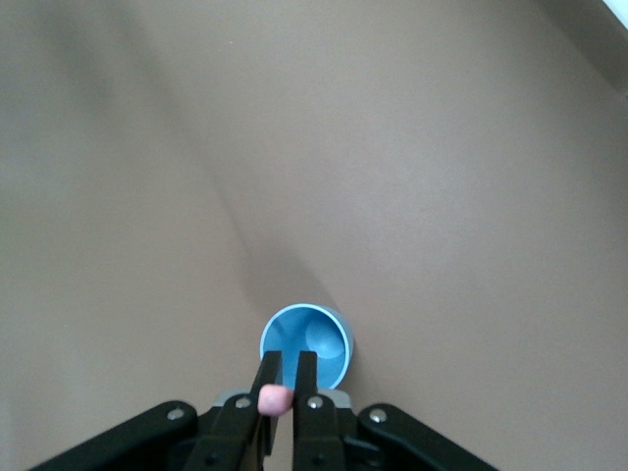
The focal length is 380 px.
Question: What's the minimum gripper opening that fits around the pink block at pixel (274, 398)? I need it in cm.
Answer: ~1.1 cm

